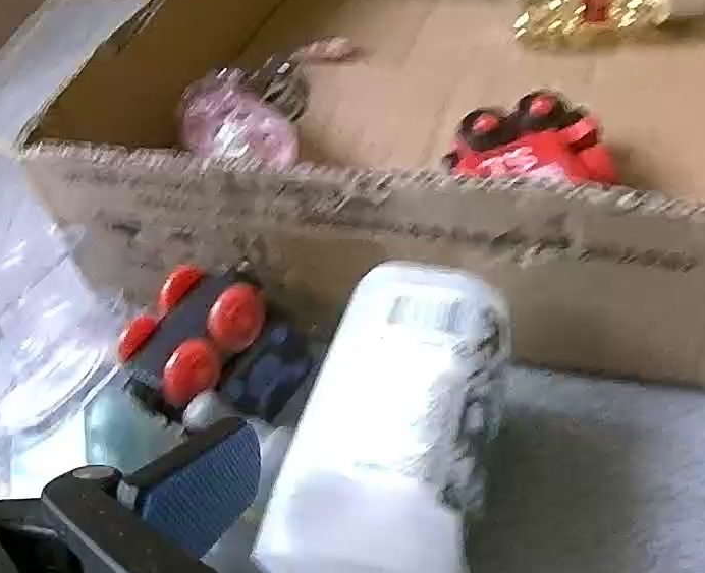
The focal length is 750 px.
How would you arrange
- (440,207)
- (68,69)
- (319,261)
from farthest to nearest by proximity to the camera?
(68,69) → (319,261) → (440,207)

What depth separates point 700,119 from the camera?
0.279 meters

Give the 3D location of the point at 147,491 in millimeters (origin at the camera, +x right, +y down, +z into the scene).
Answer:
(-29, 28, 101)

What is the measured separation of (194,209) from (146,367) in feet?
0.160

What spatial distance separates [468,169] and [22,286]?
0.196 m

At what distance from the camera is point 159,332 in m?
0.221

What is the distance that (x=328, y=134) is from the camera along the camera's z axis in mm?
303

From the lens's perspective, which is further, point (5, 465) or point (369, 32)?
point (369, 32)

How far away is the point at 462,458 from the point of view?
166mm

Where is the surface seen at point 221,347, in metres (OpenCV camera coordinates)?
(-0.038, 0.018, 0.217)

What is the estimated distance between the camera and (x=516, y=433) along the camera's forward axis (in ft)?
0.748

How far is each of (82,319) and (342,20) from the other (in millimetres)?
191

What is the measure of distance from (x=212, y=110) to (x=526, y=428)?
164 millimetres

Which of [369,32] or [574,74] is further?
[369,32]

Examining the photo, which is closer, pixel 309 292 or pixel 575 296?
pixel 575 296

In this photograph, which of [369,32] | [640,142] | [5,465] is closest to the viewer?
[5,465]

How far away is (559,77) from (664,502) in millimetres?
188

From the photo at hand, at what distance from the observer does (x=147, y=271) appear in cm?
26.2

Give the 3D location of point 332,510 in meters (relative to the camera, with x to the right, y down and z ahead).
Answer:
(-0.005, 0.048, 0.161)

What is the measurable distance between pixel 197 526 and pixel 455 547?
0.215 ft

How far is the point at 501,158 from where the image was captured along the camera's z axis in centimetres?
23.9

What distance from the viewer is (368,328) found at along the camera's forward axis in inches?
7.32

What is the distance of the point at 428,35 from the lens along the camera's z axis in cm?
34.4
